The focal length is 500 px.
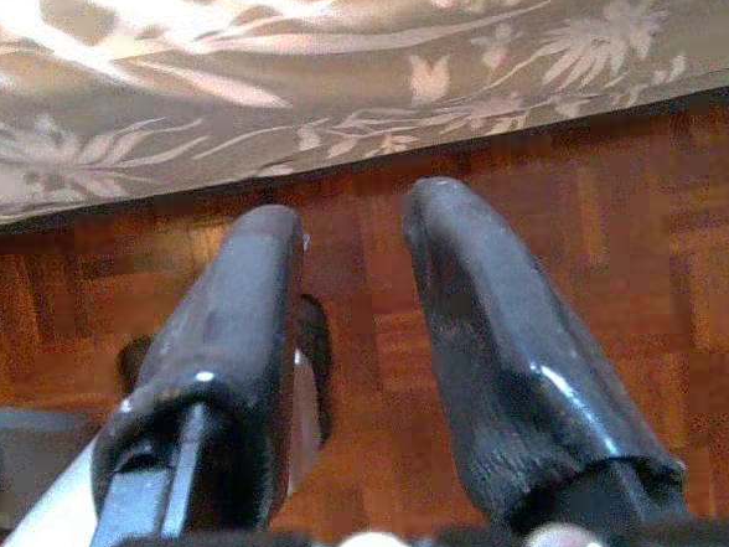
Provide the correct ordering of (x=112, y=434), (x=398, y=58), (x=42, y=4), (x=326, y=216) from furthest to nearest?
(x=326, y=216)
(x=398, y=58)
(x=42, y=4)
(x=112, y=434)

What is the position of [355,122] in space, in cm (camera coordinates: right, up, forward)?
(-0.8, 11.0, 36.0)

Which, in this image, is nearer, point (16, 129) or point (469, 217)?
point (469, 217)

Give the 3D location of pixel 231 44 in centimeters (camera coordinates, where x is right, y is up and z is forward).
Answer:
(-7.0, 12.0, 25.6)

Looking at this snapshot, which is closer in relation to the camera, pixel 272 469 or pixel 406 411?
pixel 272 469

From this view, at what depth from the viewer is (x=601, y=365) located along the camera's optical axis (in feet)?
0.208

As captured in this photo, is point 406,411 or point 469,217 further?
point 406,411

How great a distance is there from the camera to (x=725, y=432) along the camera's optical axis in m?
0.710

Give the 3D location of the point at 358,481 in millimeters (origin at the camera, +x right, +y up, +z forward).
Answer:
(-9, -299, 712)

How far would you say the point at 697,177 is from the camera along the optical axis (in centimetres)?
65.8

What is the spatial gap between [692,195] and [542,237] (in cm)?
20.3

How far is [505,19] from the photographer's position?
0.282 meters

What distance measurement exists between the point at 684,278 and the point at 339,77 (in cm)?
60.5

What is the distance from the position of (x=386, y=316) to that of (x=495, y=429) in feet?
2.002

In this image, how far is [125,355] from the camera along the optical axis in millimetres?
692

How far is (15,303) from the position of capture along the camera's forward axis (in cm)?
69.8

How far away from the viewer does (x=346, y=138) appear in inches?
15.29

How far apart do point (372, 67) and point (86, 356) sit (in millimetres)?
621

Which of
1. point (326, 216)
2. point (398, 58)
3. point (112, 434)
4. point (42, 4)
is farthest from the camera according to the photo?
point (326, 216)

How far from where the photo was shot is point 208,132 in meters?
0.333

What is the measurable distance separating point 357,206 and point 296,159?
249 millimetres

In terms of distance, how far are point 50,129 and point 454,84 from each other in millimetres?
262

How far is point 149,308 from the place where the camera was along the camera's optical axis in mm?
680
